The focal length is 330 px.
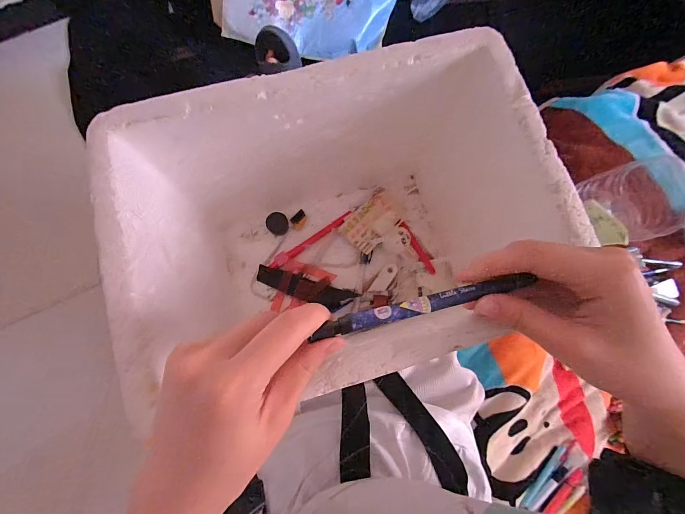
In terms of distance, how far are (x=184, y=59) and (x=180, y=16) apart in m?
0.116

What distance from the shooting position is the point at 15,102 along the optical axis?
1.060 metres

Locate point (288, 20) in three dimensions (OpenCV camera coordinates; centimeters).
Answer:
(-14.8, -65.2, 90.1)

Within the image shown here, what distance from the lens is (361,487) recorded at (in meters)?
0.321

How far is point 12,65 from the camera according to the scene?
0.991 metres

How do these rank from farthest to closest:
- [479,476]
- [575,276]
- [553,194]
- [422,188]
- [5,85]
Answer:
1. [5,85]
2. [422,188]
3. [479,476]
4. [553,194]
5. [575,276]

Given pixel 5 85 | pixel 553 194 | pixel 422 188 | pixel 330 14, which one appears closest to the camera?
pixel 553 194

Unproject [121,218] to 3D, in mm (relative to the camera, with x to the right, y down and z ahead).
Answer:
(-154, -26, 228)

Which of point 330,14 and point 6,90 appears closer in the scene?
point 330,14

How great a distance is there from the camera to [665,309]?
0.545 meters

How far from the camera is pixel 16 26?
0.925 meters

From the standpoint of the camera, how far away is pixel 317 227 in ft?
1.582

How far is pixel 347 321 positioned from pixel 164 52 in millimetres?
1248

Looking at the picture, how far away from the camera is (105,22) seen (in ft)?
3.167

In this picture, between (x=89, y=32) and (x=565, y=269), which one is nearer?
(x=565, y=269)

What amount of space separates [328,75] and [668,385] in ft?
0.951

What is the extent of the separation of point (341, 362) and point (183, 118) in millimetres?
213

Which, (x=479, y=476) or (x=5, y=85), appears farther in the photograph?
(x=5, y=85)

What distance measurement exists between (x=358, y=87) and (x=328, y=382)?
0.232 metres

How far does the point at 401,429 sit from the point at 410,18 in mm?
1153

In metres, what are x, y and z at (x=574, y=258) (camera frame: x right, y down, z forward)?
(0.122, 0.001, 0.173)

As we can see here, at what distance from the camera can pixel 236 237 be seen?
45.9 cm

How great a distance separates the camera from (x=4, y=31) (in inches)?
36.62
